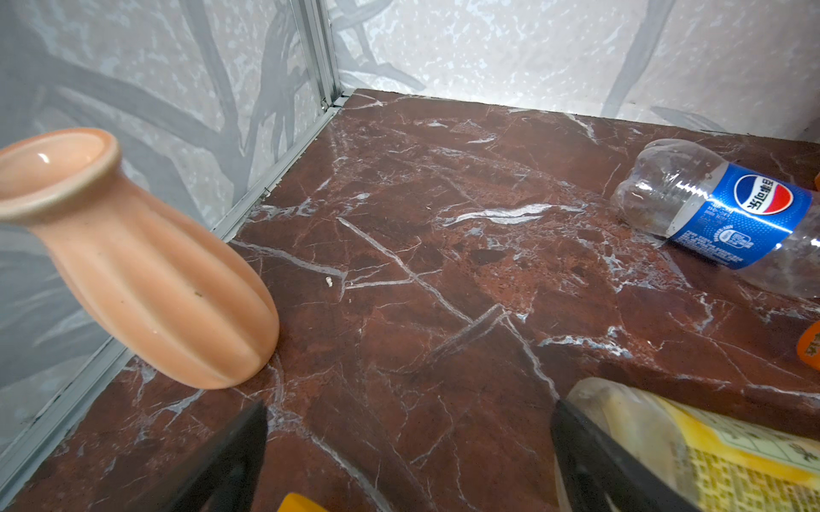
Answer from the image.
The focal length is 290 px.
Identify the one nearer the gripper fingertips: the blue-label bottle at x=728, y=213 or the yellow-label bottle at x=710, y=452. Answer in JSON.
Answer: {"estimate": "yellow-label bottle"}
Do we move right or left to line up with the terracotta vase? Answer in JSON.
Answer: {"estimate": "left"}
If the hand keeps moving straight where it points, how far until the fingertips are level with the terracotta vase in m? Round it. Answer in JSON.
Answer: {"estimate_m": 0.03}
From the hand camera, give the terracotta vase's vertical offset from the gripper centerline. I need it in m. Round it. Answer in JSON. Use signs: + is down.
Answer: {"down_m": -0.04}
